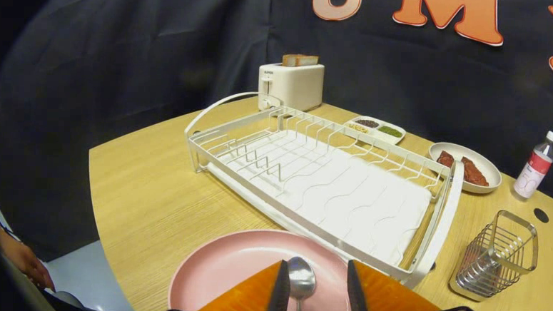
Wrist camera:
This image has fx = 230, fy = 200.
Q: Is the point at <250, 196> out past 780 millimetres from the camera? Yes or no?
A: No
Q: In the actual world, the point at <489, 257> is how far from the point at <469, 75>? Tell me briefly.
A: I'd say 586 millimetres.
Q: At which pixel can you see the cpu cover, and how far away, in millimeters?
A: The camera can't see the cpu cover from here.
